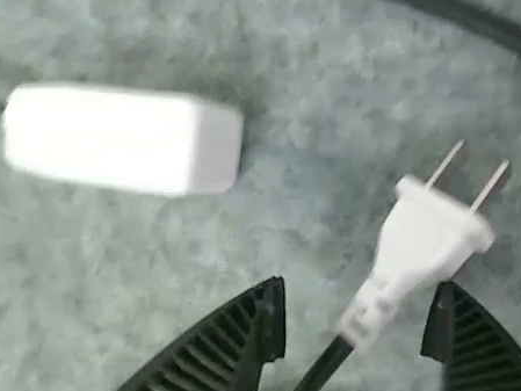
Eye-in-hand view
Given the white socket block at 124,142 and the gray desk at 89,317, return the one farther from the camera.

the gray desk

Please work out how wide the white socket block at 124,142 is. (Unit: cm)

approx. 2.2 centimeters

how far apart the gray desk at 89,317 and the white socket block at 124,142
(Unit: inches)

approx. 2.5 inches

